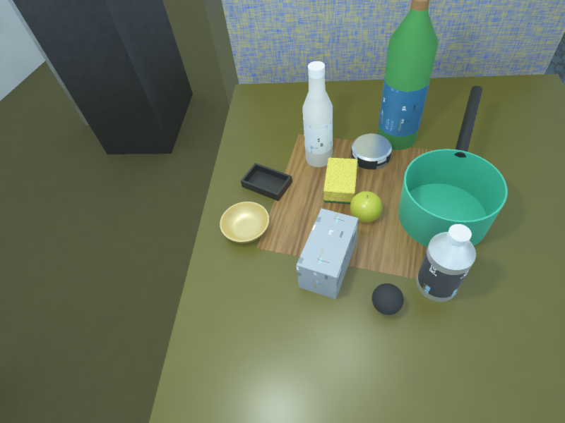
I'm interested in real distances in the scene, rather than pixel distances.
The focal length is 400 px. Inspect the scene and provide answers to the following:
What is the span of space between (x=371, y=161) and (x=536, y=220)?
0.326 meters

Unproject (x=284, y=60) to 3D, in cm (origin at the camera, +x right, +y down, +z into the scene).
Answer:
(0.5, -42.5, 111.5)

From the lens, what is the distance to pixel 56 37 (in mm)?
1791

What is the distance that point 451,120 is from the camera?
931mm

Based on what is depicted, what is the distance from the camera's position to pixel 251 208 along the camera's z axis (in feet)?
2.638

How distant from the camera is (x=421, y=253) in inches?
28.47

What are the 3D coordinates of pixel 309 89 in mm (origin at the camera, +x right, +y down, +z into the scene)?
(51, -230, 746)

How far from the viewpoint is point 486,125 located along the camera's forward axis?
910mm

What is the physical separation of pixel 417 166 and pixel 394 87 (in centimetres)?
16.1

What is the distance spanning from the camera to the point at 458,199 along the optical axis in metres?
0.785

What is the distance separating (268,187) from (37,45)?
6.573 ft

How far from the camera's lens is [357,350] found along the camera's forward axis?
2.061ft

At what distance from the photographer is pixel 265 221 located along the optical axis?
2.563 ft

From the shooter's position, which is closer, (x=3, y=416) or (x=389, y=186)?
(x=389, y=186)

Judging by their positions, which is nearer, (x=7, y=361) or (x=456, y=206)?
(x=456, y=206)

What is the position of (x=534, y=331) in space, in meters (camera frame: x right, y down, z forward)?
(0.393, 0.188, 0.621)

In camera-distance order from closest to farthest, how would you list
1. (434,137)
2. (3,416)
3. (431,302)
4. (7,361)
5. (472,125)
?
(431,302), (472,125), (434,137), (3,416), (7,361)

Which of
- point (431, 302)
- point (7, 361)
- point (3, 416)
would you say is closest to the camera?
point (431, 302)

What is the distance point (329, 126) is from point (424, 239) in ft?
0.941

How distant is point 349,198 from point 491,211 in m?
0.260

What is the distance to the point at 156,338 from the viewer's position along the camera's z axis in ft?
5.412

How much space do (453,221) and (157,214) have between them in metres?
1.690
